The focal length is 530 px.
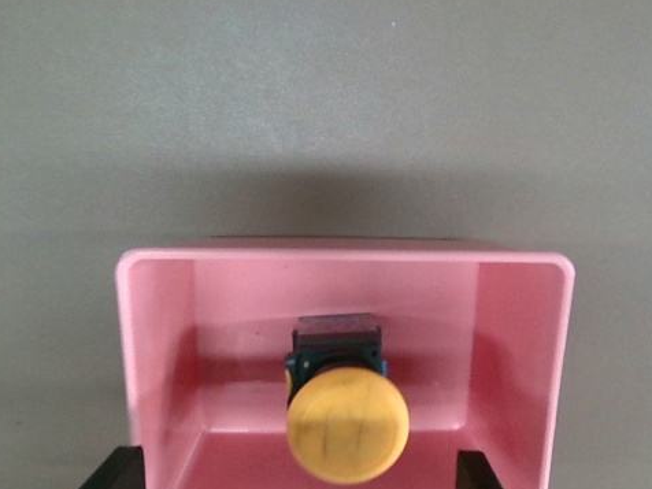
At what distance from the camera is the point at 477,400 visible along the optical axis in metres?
0.240

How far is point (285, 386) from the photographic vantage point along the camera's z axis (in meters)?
0.243

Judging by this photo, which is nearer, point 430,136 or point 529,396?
point 529,396

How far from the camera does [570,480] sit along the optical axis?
26.0 cm

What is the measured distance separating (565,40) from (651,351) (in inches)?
6.01

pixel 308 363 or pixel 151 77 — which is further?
pixel 151 77

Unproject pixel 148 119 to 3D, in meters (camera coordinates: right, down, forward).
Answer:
(-0.073, -0.051, 0.222)

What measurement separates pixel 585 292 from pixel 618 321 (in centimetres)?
2.4

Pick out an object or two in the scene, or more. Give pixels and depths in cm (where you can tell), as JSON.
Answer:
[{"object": "yellow cap", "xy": [347, 426], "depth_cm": 16.2}, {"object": "tray", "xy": [337, 260]}]

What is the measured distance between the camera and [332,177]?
0.230 meters

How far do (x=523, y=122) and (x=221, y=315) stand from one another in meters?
0.157

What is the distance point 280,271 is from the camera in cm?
23.3

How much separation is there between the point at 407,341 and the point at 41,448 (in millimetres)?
177

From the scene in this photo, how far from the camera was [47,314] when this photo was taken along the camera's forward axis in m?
0.233

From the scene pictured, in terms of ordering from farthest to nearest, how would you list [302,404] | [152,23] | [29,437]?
[29,437]
[152,23]
[302,404]

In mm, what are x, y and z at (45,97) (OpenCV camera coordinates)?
(-113, -59, 219)

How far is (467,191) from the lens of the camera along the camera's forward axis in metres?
0.233

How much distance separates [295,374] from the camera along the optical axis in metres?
0.195
